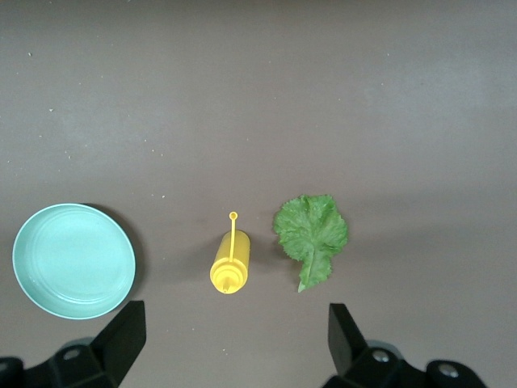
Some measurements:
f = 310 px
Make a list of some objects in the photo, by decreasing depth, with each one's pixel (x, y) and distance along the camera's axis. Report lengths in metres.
- turquoise plate: [73, 261], 0.528 m
- green leaf: [311, 230], 0.521 m
- yellow plastic bottle: [229, 272], 0.382 m

